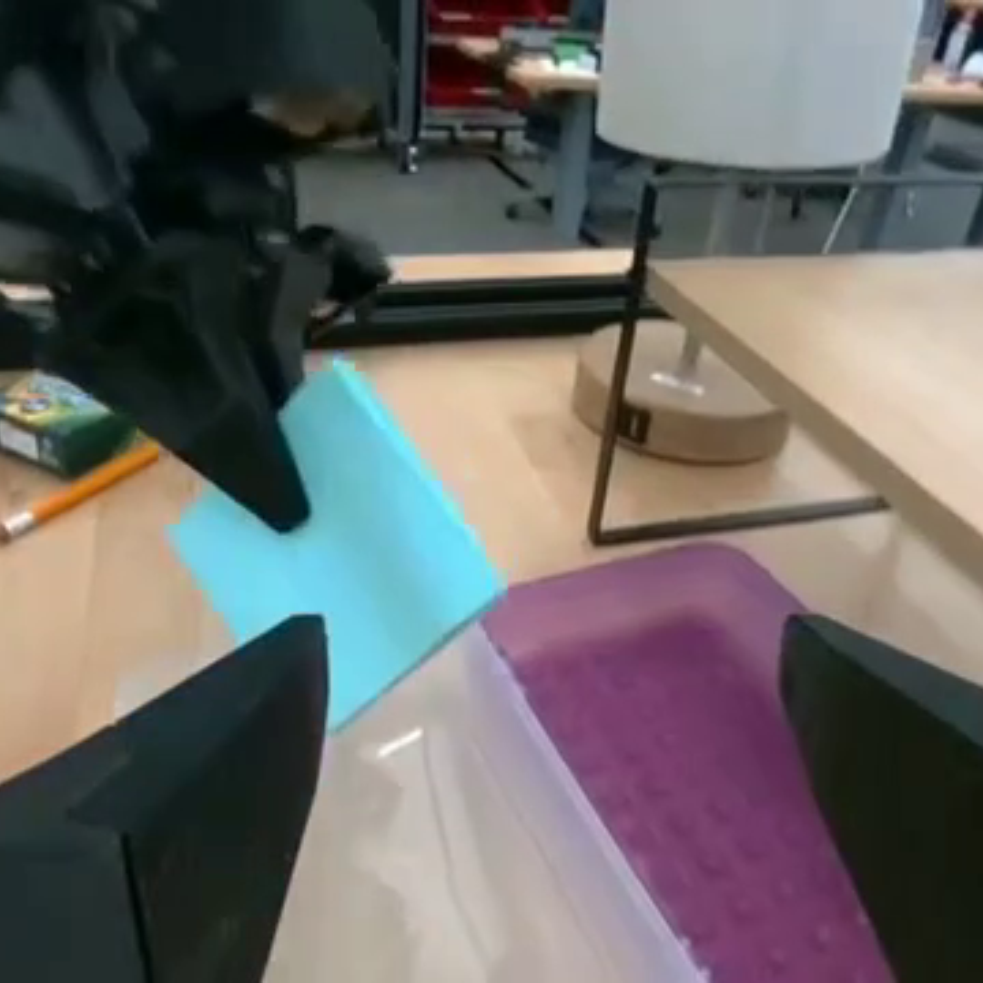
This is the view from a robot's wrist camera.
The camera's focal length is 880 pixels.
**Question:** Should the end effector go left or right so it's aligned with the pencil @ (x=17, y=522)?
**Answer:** left

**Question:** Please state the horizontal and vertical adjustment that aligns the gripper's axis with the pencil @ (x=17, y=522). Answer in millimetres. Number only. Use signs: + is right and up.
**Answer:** (-228, -106)

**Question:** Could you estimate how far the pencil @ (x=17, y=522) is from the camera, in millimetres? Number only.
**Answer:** 424

